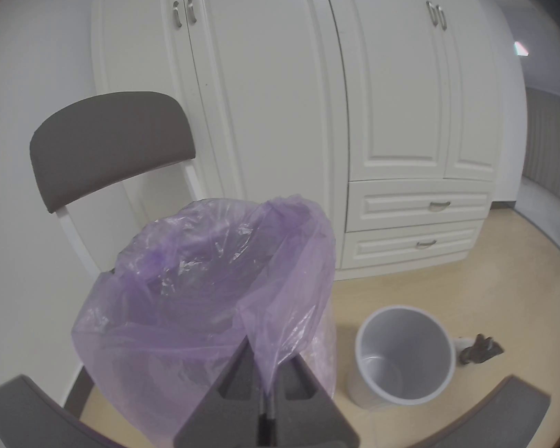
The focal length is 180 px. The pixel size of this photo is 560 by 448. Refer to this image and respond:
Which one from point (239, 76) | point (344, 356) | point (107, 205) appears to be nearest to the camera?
point (239, 76)

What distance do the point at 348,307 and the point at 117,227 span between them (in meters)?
1.063

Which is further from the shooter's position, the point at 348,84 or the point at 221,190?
the point at 221,190

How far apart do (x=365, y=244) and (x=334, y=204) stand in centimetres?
22.0

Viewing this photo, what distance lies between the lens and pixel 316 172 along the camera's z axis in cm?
53.3

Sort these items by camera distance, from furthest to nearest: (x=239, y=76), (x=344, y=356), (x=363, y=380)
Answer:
(x=344, y=356), (x=239, y=76), (x=363, y=380)

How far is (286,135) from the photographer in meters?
0.483

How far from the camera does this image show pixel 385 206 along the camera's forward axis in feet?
1.901

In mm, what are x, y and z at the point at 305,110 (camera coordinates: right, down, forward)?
(74, -315, 449)

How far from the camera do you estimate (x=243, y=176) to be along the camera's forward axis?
21.15 inches

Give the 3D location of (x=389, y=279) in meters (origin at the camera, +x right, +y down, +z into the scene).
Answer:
(0.506, 0.243, 0.722)

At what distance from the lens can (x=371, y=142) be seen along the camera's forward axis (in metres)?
0.488

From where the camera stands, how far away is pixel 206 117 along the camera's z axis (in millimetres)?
449

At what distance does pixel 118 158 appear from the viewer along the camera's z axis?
0.274 metres

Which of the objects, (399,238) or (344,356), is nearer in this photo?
(344,356)

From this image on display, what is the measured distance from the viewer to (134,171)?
0.314m

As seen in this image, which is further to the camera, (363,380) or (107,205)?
(107,205)

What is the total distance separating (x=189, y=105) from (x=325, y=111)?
0.385 metres

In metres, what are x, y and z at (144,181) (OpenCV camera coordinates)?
(-0.476, -0.162, 0.524)

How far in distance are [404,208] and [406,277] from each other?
35.7cm

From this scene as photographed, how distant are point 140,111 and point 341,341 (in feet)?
2.867

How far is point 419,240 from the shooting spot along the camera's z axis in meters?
0.652

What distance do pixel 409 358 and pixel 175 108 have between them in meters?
0.921
